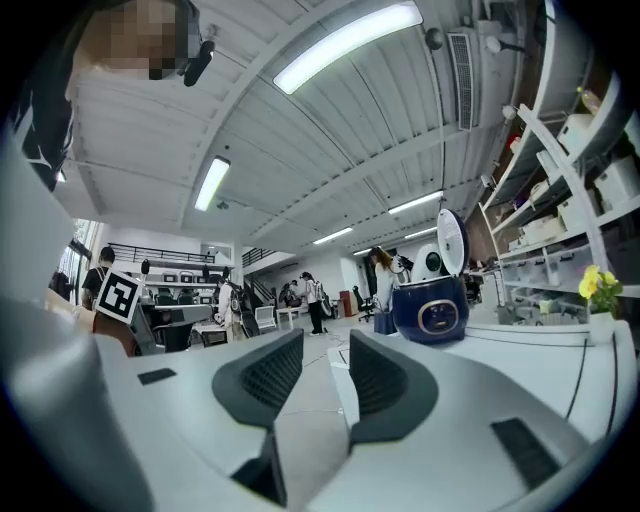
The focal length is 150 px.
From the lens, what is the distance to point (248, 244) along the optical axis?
158.03 inches

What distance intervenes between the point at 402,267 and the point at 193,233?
4.376 meters

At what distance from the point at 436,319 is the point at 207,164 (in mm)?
2752

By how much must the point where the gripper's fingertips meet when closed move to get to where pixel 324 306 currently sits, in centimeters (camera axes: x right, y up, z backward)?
(2.7, -118.8, -355.0)

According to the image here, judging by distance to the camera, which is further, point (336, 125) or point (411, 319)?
point (336, 125)

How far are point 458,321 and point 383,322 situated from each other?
58.84 inches

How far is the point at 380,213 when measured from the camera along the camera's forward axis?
12.733 feet

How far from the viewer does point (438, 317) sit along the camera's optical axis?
0.372 metres

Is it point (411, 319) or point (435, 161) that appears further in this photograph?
point (435, 161)

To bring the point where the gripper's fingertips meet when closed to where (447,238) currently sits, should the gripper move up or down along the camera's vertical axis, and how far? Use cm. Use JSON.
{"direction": "up", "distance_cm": 13.3}

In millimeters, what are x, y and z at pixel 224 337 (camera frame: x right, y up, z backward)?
(-1803, -1466, -2255)

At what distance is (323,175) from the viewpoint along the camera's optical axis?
233.0 centimetres

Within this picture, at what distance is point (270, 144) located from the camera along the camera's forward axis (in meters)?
1.611

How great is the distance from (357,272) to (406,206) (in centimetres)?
307.6

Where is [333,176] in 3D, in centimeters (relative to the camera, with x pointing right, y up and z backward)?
(16.6, 137.2, -238.3)

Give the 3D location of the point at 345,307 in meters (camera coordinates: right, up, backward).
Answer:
(0.782, -1.819, -5.225)

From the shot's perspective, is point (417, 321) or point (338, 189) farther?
point (338, 189)

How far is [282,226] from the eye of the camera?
12.448 ft

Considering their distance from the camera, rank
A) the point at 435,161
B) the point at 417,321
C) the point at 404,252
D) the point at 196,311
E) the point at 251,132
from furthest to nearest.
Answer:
the point at 404,252 → the point at 435,161 → the point at 251,132 → the point at 417,321 → the point at 196,311

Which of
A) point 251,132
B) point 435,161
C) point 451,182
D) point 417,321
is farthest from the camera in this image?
point 451,182

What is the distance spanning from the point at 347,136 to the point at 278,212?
6.991ft

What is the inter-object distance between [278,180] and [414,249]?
498.6 centimetres

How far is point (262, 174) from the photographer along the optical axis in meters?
2.079

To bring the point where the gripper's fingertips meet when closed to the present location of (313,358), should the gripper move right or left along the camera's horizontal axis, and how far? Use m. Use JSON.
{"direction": "left", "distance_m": 0.157}

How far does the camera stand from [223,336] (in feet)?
7.413

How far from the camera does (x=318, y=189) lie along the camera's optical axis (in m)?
2.619

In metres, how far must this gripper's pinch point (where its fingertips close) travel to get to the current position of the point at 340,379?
0.368
